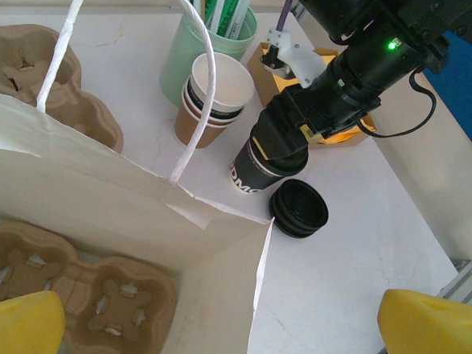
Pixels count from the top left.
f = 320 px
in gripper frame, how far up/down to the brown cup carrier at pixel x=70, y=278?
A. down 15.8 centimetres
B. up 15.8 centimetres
A.
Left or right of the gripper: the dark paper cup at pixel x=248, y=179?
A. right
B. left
A.
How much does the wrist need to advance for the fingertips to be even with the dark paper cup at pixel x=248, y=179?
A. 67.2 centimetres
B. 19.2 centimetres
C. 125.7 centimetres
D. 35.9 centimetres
D.
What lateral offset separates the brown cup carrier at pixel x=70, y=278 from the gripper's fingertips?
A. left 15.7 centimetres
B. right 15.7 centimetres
A.
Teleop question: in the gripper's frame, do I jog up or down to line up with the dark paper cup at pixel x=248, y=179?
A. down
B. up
A.
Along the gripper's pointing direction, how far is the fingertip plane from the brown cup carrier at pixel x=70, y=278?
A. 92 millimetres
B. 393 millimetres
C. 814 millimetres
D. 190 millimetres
D.
